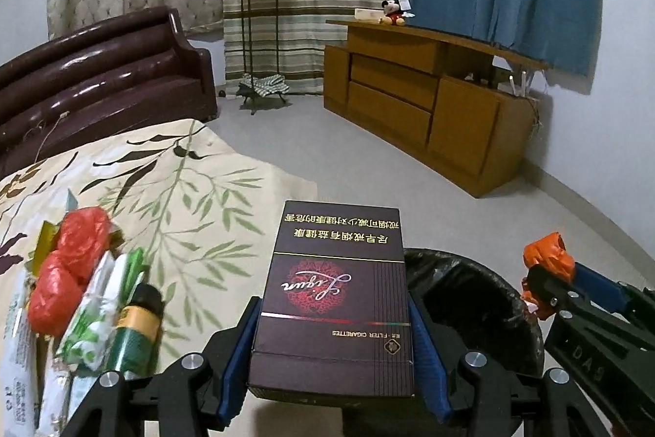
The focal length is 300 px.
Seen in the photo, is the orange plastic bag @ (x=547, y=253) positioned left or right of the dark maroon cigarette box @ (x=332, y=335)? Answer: Right.
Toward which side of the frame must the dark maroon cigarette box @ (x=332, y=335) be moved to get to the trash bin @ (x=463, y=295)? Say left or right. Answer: Right.
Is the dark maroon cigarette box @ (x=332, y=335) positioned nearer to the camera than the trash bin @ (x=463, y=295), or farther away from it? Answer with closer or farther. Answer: Closer.
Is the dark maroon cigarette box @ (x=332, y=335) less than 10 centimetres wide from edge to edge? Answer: Yes.
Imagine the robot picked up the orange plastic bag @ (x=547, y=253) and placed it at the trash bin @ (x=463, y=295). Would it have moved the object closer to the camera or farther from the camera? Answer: Farther.
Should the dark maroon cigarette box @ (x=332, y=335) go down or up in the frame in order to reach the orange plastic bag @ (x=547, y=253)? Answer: Up.
